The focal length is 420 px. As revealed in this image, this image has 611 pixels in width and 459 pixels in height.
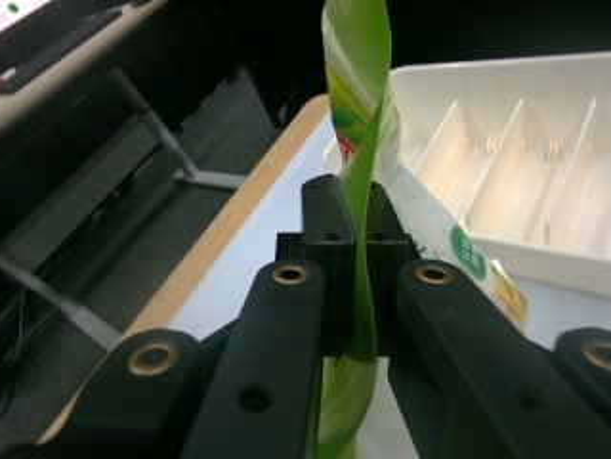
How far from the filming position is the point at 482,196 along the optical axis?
1.065ft

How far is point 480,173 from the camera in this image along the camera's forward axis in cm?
36.8

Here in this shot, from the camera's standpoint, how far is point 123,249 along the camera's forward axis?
6.153 ft

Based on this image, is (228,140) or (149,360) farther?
(228,140)

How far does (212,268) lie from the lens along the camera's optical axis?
439 mm

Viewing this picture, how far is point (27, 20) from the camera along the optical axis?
1467 millimetres

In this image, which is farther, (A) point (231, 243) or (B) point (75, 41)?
(B) point (75, 41)

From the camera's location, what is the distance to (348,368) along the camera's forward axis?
0.094 metres

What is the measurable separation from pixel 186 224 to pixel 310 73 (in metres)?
0.817

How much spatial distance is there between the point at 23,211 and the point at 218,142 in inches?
36.99

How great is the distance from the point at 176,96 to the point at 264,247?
223.6 cm

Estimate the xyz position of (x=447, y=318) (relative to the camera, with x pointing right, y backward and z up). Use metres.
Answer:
(0.023, -0.066, -0.014)

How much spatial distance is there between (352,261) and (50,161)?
7.004ft

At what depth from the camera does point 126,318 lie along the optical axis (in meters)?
1.548

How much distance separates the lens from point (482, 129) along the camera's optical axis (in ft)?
1.206

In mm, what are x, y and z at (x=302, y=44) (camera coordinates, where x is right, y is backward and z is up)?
(-9, -1421, 633)

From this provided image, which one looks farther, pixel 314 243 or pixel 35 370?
pixel 35 370
